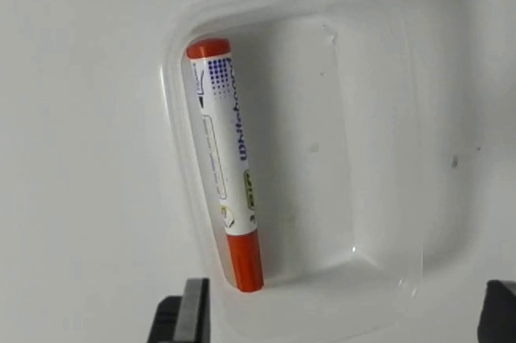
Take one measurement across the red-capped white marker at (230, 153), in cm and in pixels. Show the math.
Actual size ≈ 13.3 cm
Edges: (206, 40), (259, 289)
Size in the image = √((259 - 206)² + (289 - 40)²) = 255 px
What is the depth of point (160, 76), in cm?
28.0
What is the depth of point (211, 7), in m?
0.275
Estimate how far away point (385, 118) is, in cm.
31.5
